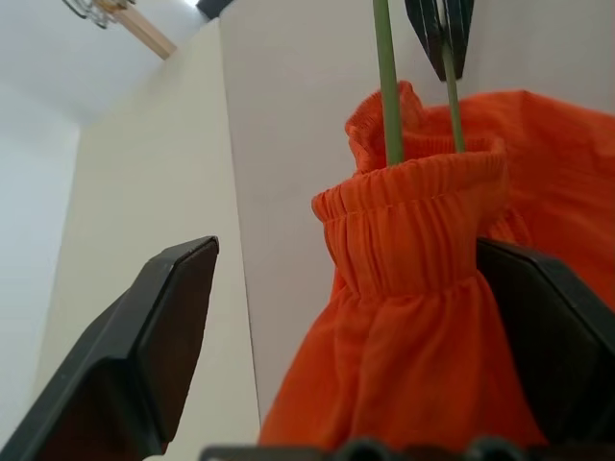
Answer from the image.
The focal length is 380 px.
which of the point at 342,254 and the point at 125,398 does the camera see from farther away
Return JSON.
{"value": "point at 342,254"}

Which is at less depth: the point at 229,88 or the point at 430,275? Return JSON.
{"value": "point at 430,275"}

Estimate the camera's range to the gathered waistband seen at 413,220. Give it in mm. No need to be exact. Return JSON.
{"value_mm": 80}

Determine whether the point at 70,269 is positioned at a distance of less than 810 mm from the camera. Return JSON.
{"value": true}

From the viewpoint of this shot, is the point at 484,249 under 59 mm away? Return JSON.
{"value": false}

